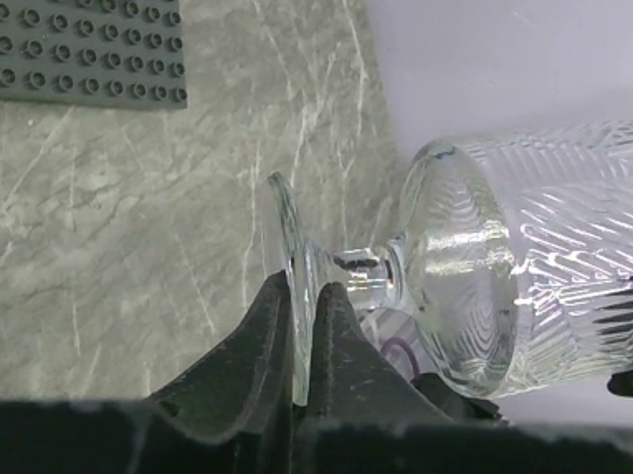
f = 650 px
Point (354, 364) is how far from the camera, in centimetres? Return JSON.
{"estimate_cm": 9.5}
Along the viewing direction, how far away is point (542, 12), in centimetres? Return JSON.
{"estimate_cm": 58.1}
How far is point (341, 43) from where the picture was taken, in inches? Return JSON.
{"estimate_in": 23.5}
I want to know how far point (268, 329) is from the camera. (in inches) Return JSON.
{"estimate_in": 4.3}
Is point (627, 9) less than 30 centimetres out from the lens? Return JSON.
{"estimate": false}
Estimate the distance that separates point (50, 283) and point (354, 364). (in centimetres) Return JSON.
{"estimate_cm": 30.5}
